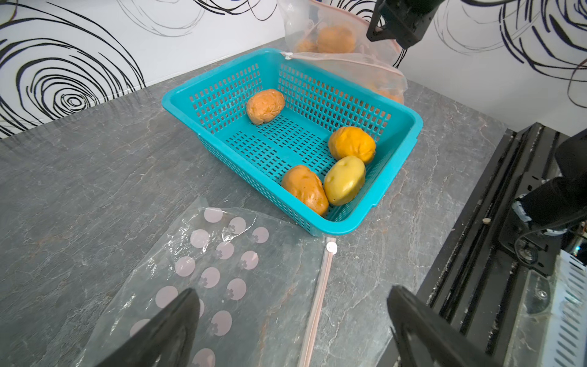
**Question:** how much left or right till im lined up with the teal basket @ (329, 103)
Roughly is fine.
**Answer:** right: 8 cm

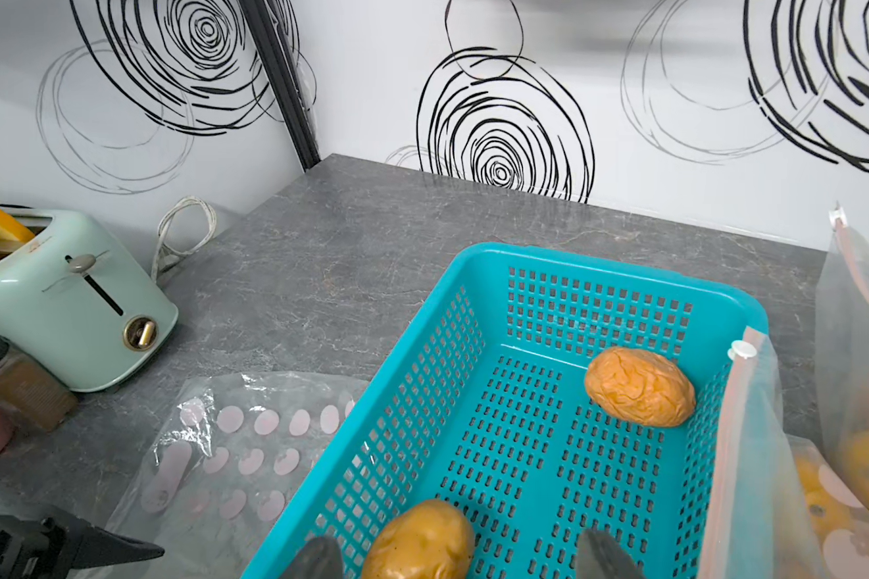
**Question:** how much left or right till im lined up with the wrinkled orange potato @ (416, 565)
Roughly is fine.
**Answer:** left: 3 cm

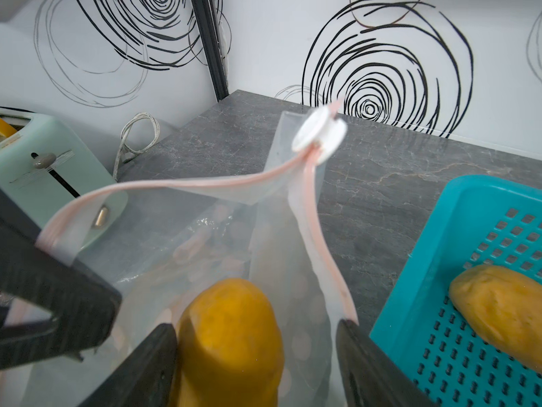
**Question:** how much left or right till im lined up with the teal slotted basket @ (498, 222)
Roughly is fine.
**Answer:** right: 23 cm

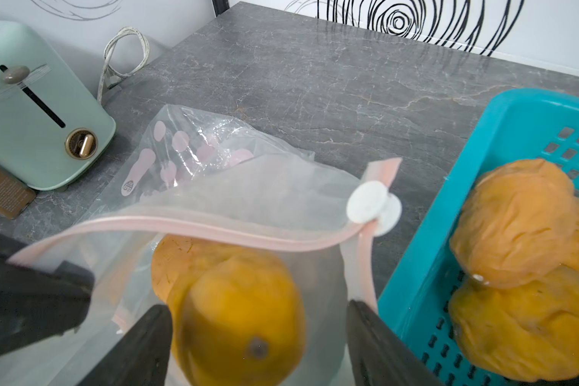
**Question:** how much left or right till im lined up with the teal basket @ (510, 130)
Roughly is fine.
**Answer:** right: 20 cm

